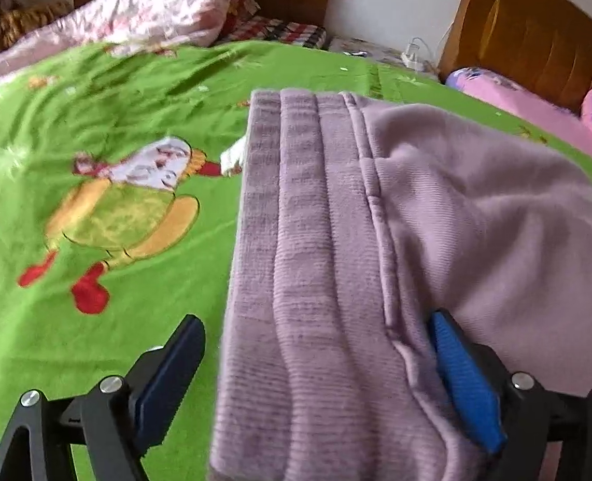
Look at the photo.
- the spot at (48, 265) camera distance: 14.8 cm
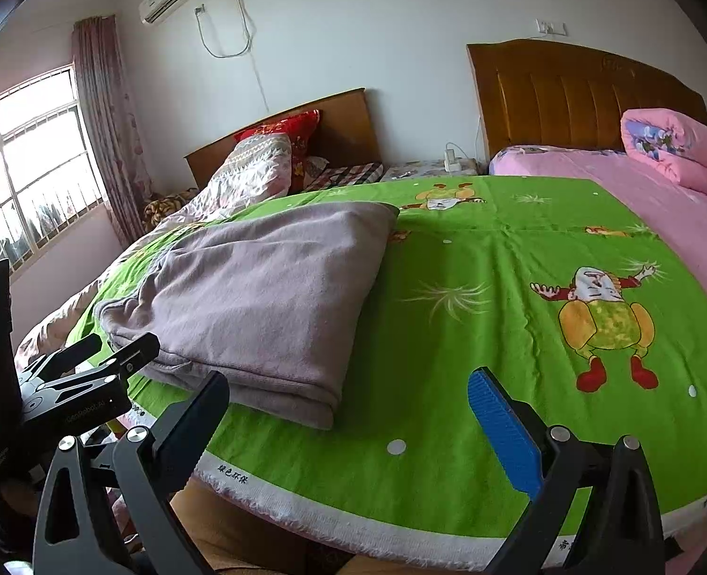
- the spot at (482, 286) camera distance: 23.8 cm
